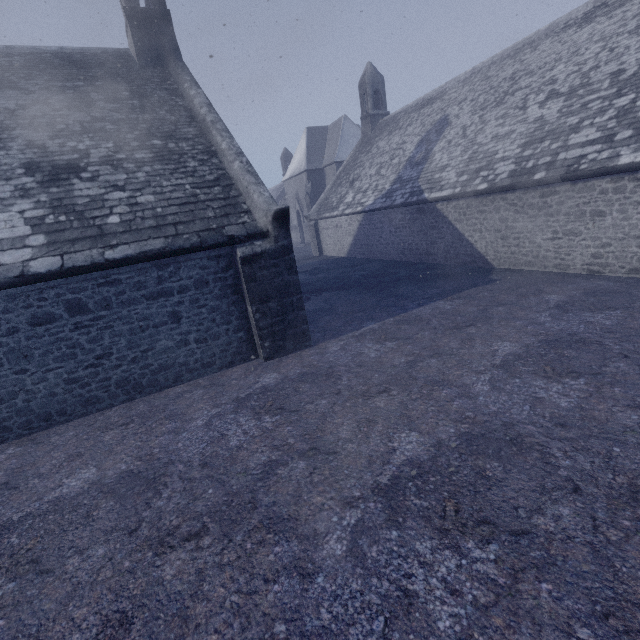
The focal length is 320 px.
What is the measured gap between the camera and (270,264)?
698cm

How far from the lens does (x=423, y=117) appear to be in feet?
62.1

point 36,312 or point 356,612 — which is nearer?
point 356,612

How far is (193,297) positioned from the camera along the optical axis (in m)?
6.82

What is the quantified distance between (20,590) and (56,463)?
7.55 ft

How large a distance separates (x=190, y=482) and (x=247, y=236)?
4.74m

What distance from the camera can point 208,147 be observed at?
27.1 feet

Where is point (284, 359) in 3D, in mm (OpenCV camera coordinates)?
(-822, 915, 7414)

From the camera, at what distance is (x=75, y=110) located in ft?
26.7

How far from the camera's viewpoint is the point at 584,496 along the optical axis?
10.2ft

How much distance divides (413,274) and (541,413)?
9806 millimetres

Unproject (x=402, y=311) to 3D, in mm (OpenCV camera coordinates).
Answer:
(2375, -245, 9211)

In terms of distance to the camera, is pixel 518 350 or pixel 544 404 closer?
pixel 544 404

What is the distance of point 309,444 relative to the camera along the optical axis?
177 inches

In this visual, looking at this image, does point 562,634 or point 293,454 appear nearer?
point 562,634

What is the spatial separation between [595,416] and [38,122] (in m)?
12.4

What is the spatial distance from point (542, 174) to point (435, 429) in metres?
9.72

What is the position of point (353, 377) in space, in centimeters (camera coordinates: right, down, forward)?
(64, 109, 607)

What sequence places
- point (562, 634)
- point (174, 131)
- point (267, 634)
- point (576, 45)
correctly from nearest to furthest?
1. point (562, 634)
2. point (267, 634)
3. point (174, 131)
4. point (576, 45)

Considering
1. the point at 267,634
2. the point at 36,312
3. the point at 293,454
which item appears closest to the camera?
the point at 267,634

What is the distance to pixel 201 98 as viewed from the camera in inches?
360

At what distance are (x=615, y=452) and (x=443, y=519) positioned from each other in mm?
2130

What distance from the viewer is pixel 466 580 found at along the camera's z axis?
2.60m
